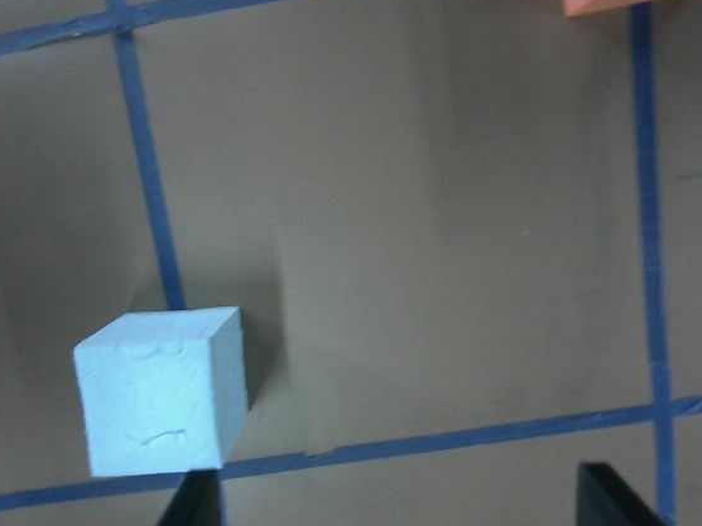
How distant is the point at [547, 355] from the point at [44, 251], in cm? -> 26.5
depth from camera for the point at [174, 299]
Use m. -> 0.307
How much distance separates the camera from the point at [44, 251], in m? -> 0.304
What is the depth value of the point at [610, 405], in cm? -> 30.6
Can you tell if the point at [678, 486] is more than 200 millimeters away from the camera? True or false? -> True
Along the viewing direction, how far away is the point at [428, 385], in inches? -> 12.1
